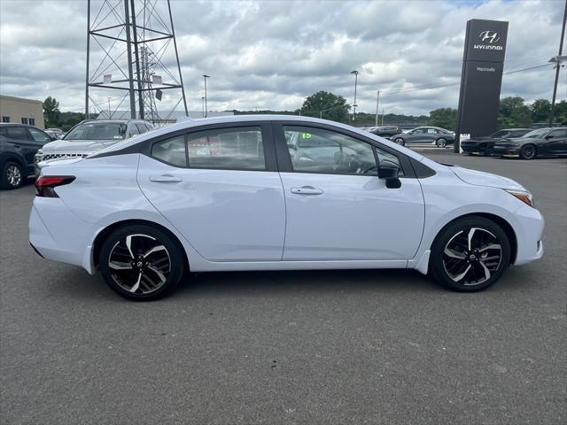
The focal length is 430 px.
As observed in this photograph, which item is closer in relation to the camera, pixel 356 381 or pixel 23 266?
pixel 356 381

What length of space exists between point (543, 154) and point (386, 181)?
20.8 metres

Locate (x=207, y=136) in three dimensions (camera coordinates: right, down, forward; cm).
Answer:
(-67, -67, 379)

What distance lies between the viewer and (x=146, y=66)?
23.1m

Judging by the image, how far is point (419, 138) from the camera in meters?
34.4

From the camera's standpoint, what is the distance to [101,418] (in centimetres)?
228

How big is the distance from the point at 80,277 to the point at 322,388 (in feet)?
9.64

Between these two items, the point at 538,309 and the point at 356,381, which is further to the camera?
the point at 538,309

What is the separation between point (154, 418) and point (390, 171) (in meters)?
2.57

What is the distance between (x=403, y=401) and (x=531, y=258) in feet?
7.84

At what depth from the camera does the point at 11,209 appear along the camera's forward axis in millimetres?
8086

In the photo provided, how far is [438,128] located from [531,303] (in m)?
33.4

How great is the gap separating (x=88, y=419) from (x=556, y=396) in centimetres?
259

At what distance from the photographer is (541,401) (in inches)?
94.4

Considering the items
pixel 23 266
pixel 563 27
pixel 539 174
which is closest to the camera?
pixel 23 266

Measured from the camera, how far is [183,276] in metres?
4.34

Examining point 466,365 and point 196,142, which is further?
point 196,142

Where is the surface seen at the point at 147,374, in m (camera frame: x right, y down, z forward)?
(-0.85, 1.01, 2.68)

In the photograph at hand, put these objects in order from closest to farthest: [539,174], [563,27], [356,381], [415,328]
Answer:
1. [356,381]
2. [415,328]
3. [539,174]
4. [563,27]

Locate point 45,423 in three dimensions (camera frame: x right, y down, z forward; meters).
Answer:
(-1.24, 1.10, 2.23)

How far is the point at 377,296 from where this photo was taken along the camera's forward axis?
389cm

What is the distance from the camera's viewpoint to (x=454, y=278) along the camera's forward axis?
394cm

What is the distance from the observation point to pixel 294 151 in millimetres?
3801
